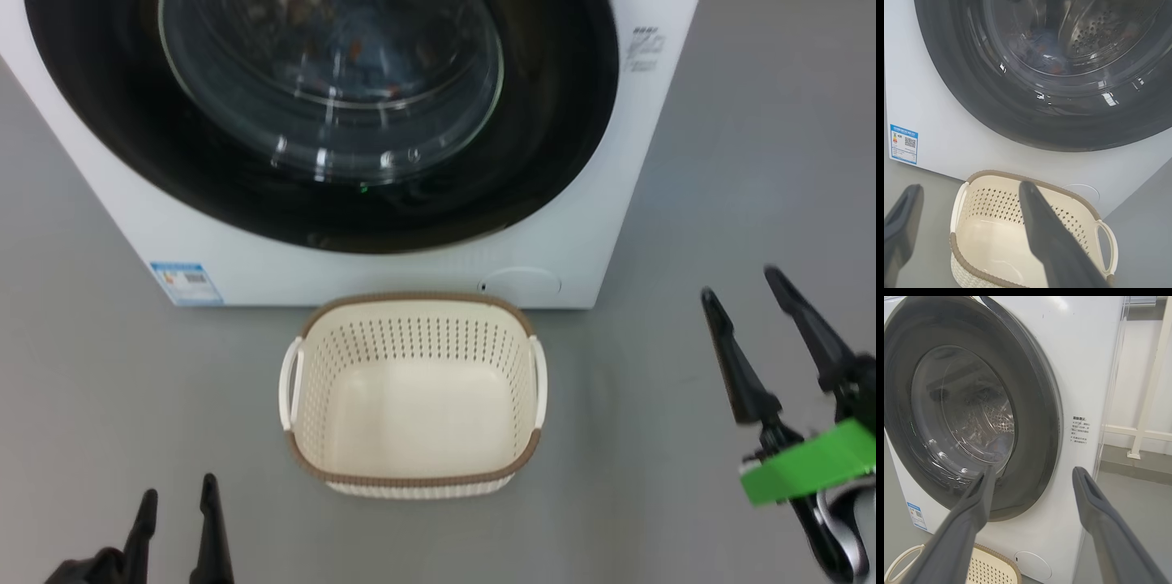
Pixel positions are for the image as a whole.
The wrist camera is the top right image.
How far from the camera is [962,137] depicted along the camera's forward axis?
49.4 centimetres

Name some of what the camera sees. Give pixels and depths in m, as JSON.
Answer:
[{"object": "drum", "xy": [1101, 29], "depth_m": 0.392}, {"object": "clothes", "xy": [1044, 54], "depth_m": 0.416}]

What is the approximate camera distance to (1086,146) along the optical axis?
0.44 metres

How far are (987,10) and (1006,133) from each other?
0.20m

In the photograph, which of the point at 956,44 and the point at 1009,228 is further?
the point at 1009,228

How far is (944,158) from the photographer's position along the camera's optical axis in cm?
53.6

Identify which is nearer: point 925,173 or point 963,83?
point 963,83

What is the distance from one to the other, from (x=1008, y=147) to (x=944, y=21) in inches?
10.62

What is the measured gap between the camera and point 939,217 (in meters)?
0.51

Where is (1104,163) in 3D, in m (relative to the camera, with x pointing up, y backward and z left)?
(-0.039, -0.530, -0.150)

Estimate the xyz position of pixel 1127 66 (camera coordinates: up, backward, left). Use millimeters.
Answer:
(122, -421, -154)

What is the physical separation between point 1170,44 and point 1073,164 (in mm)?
259

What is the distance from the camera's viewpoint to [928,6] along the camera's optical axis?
31.2 cm

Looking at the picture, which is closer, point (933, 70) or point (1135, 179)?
point (933, 70)

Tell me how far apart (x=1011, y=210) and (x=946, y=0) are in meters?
0.42

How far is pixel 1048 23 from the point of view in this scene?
0.39m

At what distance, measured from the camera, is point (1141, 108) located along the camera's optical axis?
41.1cm

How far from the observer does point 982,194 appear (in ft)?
1.66
